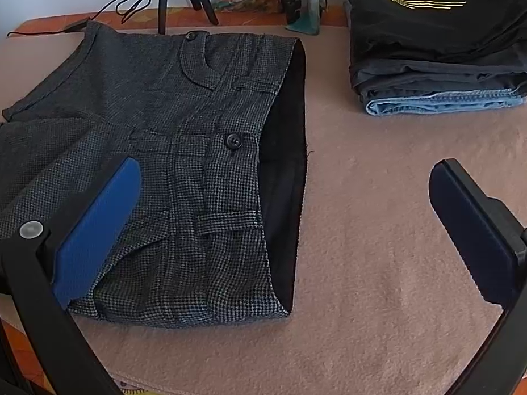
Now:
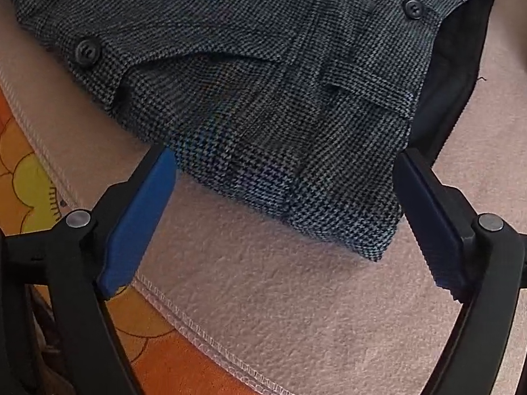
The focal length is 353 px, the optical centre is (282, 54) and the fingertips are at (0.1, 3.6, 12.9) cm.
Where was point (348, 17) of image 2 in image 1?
[191, 182]
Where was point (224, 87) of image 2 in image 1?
[147, 271]
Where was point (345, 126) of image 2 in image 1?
[223, 254]
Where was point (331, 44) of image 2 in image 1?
[191, 206]
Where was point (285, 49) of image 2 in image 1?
[167, 226]
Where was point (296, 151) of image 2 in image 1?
[200, 287]
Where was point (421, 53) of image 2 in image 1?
[248, 177]
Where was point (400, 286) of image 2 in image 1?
[320, 319]
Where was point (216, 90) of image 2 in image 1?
[144, 275]
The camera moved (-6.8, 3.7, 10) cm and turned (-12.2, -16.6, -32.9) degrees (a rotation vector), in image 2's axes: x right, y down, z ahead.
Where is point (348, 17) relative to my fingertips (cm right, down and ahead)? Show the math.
In image 1: (191, 182)
Lens distortion: too large to triangulate
Estimated depth: about 21.8 cm
Right of the camera = (x - centre x) * depth / focal length = (348 - 282) * 21.8 / 353 = 4.1 cm
Down from the camera = (y - centre y) * depth / focal length = (17 - 54) * 21.8 / 353 = -2.3 cm
Offset = (right, down, depth) - fingertips = (4.1, -2.3, 21.8) - (0.1, 3.6, 12.9) = (4.0, -5.9, 8.9) cm
Is that point where the fingertips would close? no
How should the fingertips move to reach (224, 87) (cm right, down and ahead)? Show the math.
In image 1: (147, 271)
Lens distortion: too large to triangulate
Estimated depth: about 17.9 cm
Right of the camera = (x - centre x) * depth / focal length = (224 - 282) * 17.9 / 353 = -2.9 cm
Down from the camera = (y - centre y) * depth / focal length = (87 - 54) * 17.9 / 353 = 1.7 cm
Offset = (right, down, depth) - fingertips = (-2.9, 1.7, 17.9) - (0.1, 3.6, 12.9) = (-3.0, -1.9, 5.0) cm
Is that point where the fingertips would close? no
